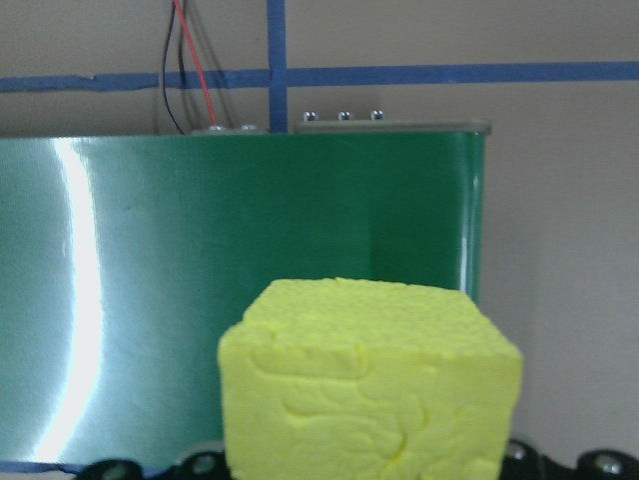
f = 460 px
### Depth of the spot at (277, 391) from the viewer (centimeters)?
9.6 centimeters

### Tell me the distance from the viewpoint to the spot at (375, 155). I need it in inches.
7.4 inches

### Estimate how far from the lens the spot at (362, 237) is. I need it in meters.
0.193 meters

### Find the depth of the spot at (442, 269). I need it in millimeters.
193 millimeters

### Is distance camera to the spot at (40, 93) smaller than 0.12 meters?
no

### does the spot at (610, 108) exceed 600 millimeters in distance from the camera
no

